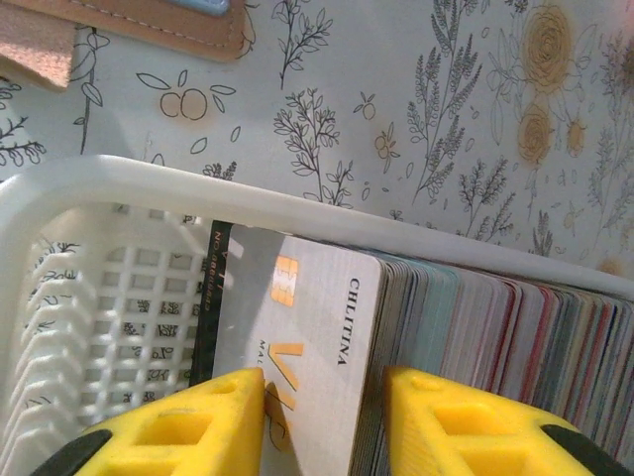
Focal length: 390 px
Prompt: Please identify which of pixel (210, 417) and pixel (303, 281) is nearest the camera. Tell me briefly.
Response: It looks like pixel (210, 417) is nearer.

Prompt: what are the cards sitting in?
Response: a white plastic basket

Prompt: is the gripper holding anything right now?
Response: it's hard to tell, but the yellow jaws are open around the front cards in the row.

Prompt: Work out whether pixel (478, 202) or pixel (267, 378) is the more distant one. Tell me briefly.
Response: Probably pixel (478, 202).

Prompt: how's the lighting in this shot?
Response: bright, with some shadows

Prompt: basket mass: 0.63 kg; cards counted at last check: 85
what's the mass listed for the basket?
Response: the basket's mass is listed as 0.63 kg.

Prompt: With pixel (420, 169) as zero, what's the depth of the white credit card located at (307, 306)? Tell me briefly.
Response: Approximately -68 millimetres.

